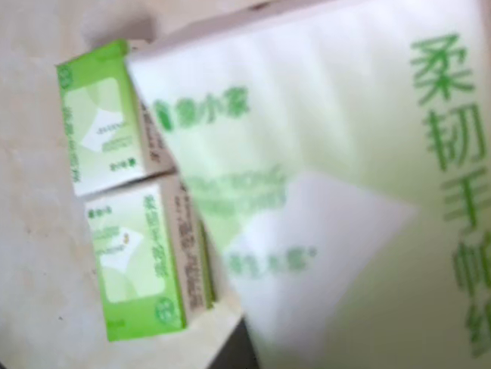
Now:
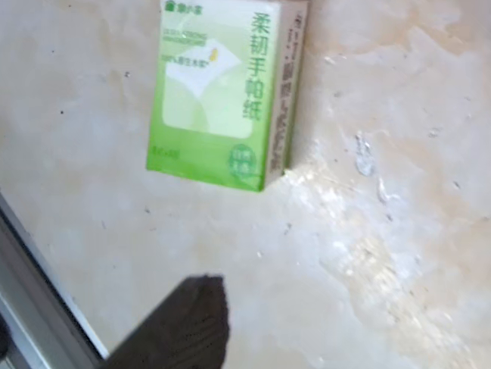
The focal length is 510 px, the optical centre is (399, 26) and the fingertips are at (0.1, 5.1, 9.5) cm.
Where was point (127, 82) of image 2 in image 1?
[95, 276]
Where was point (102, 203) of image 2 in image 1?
out of view
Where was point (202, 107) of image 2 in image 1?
[130, 280]
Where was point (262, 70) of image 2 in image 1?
[160, 236]
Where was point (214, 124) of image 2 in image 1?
[140, 290]
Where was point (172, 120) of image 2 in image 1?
[114, 297]
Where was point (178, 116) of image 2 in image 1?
[116, 293]
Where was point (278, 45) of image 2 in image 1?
[167, 213]
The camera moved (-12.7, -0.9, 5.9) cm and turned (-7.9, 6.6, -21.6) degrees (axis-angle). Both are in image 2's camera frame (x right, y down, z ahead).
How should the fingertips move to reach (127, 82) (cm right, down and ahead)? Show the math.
Match in image 1: (95, 276)
Lens distortion: small
With the camera's turn undone = (95, 276) rotated by (7.9, -6.6, 21.6) degrees = (-38, 70)
Shift in x = -38 - 127 = -165 px
Pixels from centre = -38 - 399 = -437 px
Depth = (focal length * move right - pixels from centre * move ahead) / shift = (510 * (-12.7) - (-437) * 5.9) / (-165) = (-6477 - (-2578.3)) / (-165) = -3898.7 / (-165) = 23.6 cm
Right of the camera ~ -12.7 cm
Down from the camera ~ 2.4 cm
From the fingertips = (right, down, depth) - fingertips = (-12.7, 2.4, 23.6) - (0.1, 5.1, 9.5) = (-12.8, -2.7, 14.1) cm
Would closing now pinch that exact spot? no
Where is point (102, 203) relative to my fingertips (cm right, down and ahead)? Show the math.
Match in image 1: out of view, so can't triangulate
Depth ~ 24.7 cm
Right of the camera ~ -14.5 cm
Down from the camera ~ 8.0 cm
From the fingertips = (right, down, depth) - fingertips = (-14.5, 8.0, 24.7) - (0.1, 5.1, 9.5) = (-14.6, 2.9, 15.2) cm
Would closing now pinch that exact spot? no
